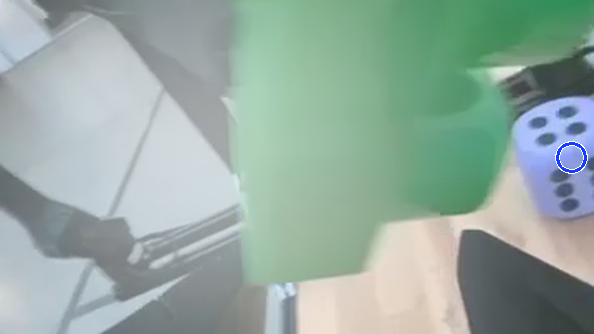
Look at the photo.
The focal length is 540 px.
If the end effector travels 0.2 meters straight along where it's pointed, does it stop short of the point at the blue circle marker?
yes
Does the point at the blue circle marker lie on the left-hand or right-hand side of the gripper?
right
